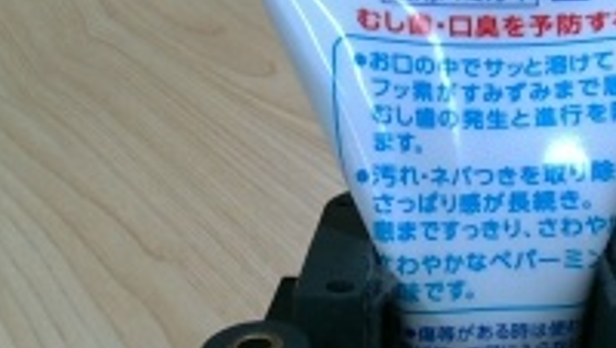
**how far pixel column 53, row 260 from the white toothpaste tube seen at column 485, row 158
Use inches. Just the number.**
9

**From the camera, how far is the white toothpaste tube seen at column 485, row 158? Use inches. Just the number.**
3

**What's the distance to pixel column 300, row 161 from the camera position? Use inches. Just the number.**
11

**How much farther than pixel column 377, row 41 is pixel column 53, row 260 from the camera? Use inches. Just the number.**
7

**Can you tell me whether pixel column 254, row 204 or pixel column 543, row 167 is closer to the camera?**
pixel column 543, row 167

